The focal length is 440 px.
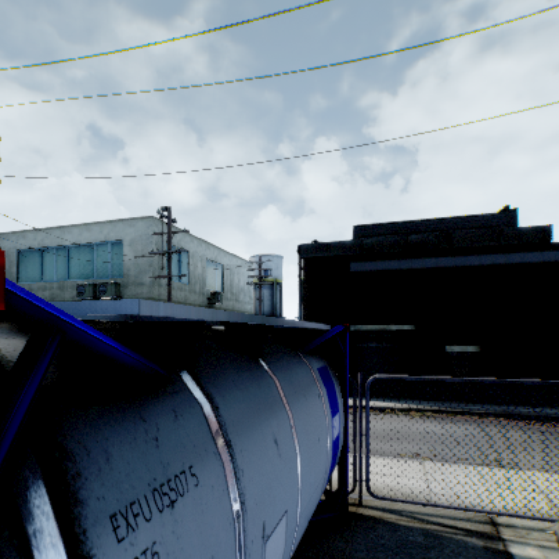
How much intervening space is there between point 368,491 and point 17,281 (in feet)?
97.0

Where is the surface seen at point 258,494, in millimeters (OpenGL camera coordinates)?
(-140, -1373, -2664)

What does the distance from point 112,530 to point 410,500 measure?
6.81 m

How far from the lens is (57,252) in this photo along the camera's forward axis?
93.3ft

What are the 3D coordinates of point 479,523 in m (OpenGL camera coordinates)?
(2.98, -3.71, -6.68)

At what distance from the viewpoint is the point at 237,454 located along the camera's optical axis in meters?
2.52

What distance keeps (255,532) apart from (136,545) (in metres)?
1.29

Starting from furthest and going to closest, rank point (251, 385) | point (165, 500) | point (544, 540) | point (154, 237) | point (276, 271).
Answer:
point (276, 271), point (154, 237), point (544, 540), point (251, 385), point (165, 500)

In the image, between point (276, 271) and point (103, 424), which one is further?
point (276, 271)

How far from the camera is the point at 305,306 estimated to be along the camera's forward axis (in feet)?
70.2

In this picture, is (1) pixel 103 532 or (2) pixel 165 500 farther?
(2) pixel 165 500

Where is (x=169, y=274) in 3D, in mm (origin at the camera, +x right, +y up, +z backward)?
(-6188, 159, -24177)

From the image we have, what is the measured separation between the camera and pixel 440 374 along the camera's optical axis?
1956 cm

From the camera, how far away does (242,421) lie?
111 inches

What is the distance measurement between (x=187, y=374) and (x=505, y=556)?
5.53 meters

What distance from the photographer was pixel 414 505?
7.28m

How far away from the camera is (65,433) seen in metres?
1.41

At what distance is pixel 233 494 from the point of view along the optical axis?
2324 mm

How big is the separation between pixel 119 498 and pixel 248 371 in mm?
2015

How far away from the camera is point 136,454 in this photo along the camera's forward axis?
1.67 m

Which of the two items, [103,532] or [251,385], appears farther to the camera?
[251,385]

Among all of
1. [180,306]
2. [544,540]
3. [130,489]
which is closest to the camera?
[130,489]

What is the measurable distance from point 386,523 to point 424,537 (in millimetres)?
577
